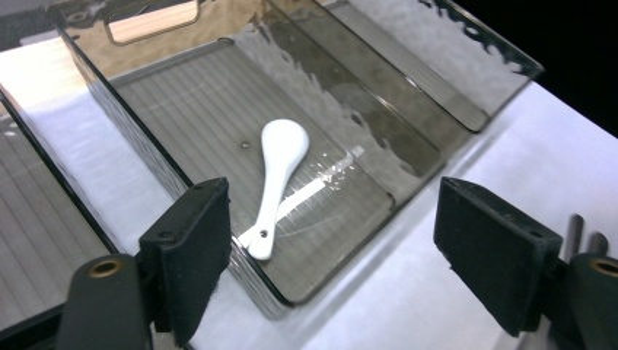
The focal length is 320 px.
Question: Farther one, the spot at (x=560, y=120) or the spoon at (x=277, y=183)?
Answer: The more distant is the spot at (x=560, y=120).

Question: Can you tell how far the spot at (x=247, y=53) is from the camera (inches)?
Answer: I'd estimate 13.3 in.

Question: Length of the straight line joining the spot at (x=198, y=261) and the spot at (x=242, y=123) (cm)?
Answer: Looks like 23.1 cm.

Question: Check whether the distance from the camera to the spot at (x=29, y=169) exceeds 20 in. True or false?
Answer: False.

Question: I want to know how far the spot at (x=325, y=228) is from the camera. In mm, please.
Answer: 259 mm.

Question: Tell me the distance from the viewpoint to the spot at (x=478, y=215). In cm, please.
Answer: It's roughly 8.0 cm from the lens.

